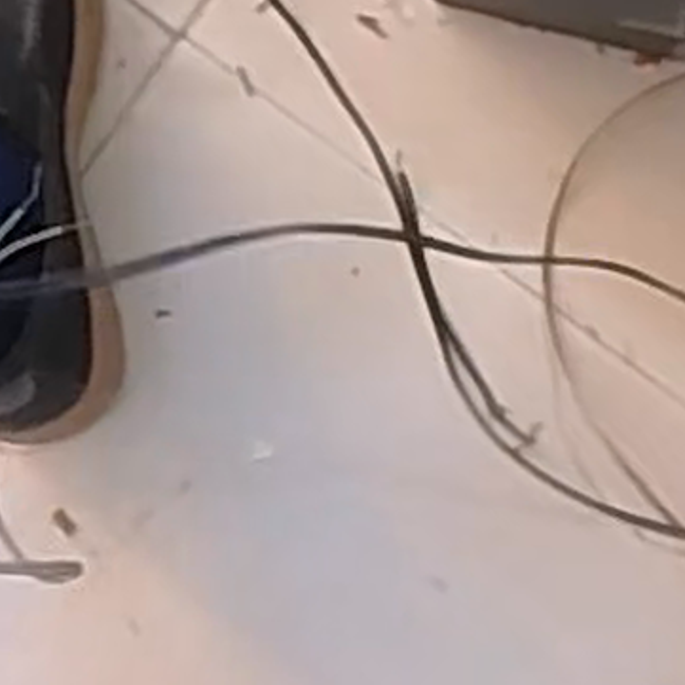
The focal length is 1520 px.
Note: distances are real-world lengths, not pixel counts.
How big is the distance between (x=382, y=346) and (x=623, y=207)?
0.404 feet

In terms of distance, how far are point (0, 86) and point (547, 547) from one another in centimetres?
31.0

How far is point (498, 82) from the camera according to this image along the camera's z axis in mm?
658

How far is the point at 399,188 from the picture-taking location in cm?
66.8

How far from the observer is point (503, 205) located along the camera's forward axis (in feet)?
2.179

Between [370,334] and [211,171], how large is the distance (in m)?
0.102

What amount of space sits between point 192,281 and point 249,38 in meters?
0.113

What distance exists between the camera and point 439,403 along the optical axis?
26.94 inches

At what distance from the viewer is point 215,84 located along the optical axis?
677 millimetres

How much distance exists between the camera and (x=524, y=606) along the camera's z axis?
27.20 inches

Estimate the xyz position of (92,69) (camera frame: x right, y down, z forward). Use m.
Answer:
(-0.112, -0.123, 0.679)

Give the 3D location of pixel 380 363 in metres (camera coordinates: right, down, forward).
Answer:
(0.017, 0.009, 0.684)

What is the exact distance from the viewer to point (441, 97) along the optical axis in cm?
66.3

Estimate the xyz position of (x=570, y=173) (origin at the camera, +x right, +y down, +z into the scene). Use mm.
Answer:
(99, -74, 658)

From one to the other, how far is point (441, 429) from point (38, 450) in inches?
7.25

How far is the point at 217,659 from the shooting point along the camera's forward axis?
0.724 metres

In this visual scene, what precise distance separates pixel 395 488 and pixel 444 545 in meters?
0.034

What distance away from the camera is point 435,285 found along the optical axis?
26.56 inches
